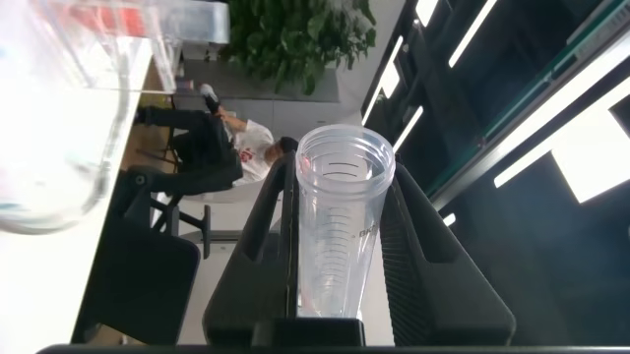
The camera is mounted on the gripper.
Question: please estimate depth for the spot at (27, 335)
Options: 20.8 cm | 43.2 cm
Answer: 20.8 cm

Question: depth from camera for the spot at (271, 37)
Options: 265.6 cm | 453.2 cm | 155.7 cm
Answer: 265.6 cm

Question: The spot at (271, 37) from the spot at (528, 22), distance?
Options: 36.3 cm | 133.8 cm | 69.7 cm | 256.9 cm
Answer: 256.9 cm

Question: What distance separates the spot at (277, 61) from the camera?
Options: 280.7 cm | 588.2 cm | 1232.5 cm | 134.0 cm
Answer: 280.7 cm

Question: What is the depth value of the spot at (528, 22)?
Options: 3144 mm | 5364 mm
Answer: 3144 mm

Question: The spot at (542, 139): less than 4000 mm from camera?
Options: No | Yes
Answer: Yes

